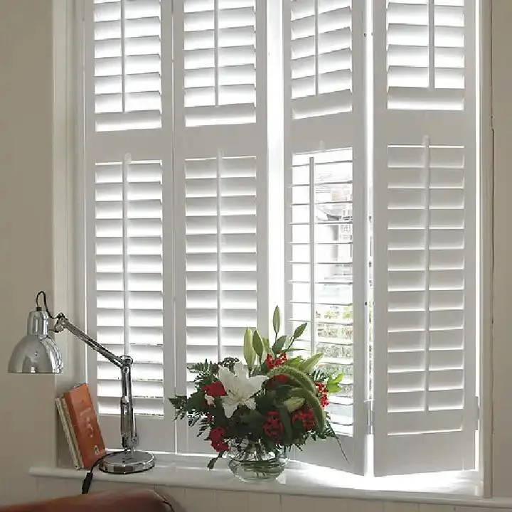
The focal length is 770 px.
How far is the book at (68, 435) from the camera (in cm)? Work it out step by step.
Opposite edges: (59, 396), (79, 469)
Physical span ≈ 21.2 cm
Apparent span = √((79 - 59)² + (469 - 396)²) = 76 px
Distance = focal length × physical span / apparent span = 770 × 21.2 / 76 = 214.8 cm
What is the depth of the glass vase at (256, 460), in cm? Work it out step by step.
Opposite edges: (227, 462), (287, 460)
Physical span ≈ 15.7 cm
Apparent span = √((287 - 227)² + (462 - 460)²) = 60 px
Distance = focal length × physical span / apparent span = 770 × 15.7 / 60 = 201.5 cm
